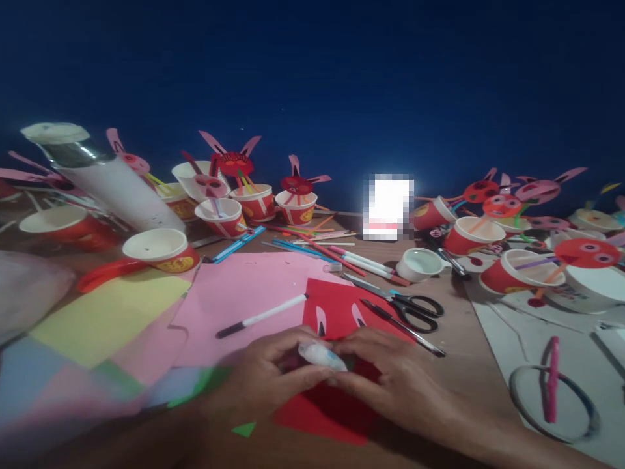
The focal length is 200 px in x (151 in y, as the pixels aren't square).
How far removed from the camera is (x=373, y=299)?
1.031 feet

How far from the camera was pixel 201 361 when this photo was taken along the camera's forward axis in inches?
10.40

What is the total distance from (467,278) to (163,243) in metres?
0.516

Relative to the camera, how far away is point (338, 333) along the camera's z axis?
28.1 cm

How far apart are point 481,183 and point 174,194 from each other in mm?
557

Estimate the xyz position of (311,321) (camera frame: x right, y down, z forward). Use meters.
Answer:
(0.000, 0.167, 0.296)

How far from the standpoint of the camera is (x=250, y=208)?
42.4 cm

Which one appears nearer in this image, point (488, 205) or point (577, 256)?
point (577, 256)

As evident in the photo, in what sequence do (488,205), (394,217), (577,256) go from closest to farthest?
(577,256)
(488,205)
(394,217)

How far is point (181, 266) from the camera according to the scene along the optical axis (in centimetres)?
34.3

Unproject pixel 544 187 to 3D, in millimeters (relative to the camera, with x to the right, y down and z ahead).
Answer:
(360, -97, 279)

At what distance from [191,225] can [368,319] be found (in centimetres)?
41.6

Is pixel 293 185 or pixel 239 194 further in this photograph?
pixel 239 194

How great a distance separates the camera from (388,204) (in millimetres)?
434

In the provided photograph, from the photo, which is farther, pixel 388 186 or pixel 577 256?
pixel 388 186

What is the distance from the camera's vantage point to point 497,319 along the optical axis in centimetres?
28.4

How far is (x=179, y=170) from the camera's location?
1.217 feet

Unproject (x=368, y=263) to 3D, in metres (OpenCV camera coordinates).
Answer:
(0.102, 0.069, 0.360)

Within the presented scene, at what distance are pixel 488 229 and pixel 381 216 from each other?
19.6cm

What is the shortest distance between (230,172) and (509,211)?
19.50 inches

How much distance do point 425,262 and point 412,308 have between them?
0.097 meters

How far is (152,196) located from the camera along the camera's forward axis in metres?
0.355

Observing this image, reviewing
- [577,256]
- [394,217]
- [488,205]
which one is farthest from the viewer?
[394,217]
